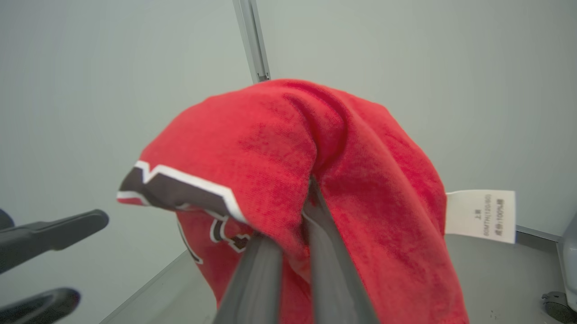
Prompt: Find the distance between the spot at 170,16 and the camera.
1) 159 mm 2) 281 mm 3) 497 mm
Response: 3

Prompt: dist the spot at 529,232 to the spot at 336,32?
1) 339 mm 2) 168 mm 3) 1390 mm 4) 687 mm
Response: 4

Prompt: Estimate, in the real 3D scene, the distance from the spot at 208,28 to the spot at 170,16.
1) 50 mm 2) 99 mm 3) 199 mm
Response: 2

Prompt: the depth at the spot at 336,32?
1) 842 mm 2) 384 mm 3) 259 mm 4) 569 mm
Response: 4

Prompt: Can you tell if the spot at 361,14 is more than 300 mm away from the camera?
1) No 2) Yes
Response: 2

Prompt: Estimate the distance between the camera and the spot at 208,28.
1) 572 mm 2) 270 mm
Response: 1

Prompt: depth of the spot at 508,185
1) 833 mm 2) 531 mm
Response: 2

